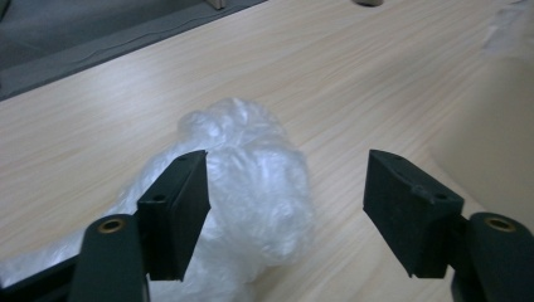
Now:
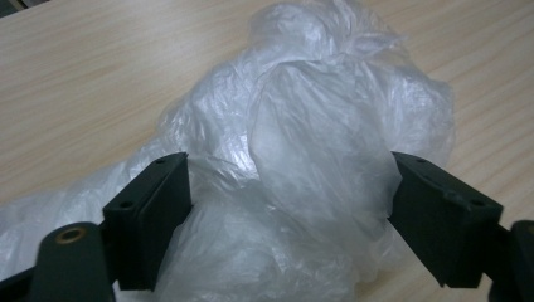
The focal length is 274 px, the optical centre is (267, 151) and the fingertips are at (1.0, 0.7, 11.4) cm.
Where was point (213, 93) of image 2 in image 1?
[153, 173]
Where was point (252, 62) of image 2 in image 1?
[177, 152]
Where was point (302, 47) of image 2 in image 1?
[208, 140]
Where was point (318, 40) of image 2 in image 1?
[216, 136]
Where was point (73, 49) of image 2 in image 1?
[46, 134]
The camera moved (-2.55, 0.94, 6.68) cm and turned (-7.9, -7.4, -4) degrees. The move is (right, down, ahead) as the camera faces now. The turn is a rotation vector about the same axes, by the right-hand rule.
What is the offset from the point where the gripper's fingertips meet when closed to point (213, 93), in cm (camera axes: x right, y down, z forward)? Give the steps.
Same point in image 1: (153, 173)
Lens distortion: small
Without the rotation = (153, 173) rotated by (7.9, 7.4, 4) degrees = (193, 129)
Disparity in y = 129 − 93 = 36 px
Pixels from centre = 129 − 151 = -22 px
Depth = (focal length × move down − pixels from centre × move ahead) / disparity = (274 × 0.94 − (-22) × 6.68) / 36 = (257.56 − (-146.96)) / 36 = 404.52 / 36 = 11.2 cm
Right of the camera = (x − centre x) × depth / focal length = (213 − 267) × 11.2 / 274 = -2.2 cm
Down from the camera = (y − centre y) × depth / focal length = (93 − 151) × 11.2 / 274 = -2.4 cm
From the fingertips = (right, down, depth) − fingertips = (-2.2, -2.4, 11.2) − (1.0, 0.7, 11.4) = (-3.2, -3.1, -0.2) cm
If I closed now, would that point be between the fingertips? no
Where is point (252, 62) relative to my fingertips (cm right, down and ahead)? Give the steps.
Same point in image 1: (177, 152)
Lens distortion: small
Without the rotation = (177, 152) rotated by (7.9, 7.4, 4) degrees = (216, 110)
Disparity in y = 110 − 62 = 48 px
Pixels from centre = 110 − 151 = -41 px
Depth = (focal length × move down − pixels from centre × move ahead) / disparity = (274 × 0.94 − (-41) × 6.68) / 48 = (257.56 − (-273.88)) / 48 = 531.44 / 48 = 11.1 cm
Right of the camera = (x − centre x) × depth / focal length = (252 − 267) × 11.1 / 274 = -0.6 cm
Down from the camera = (y − centre y) × depth / focal length = (62 − 151) × 11.1 / 274 = -3.6 cm
From the fingertips = (right, down, depth) − fingertips = (-0.6, -3.6, 11.1) − (1.0, 0.7, 11.4) = (-1.6, -4.3, -0.3) cm
If I closed now, would that point be between the fingertips? no
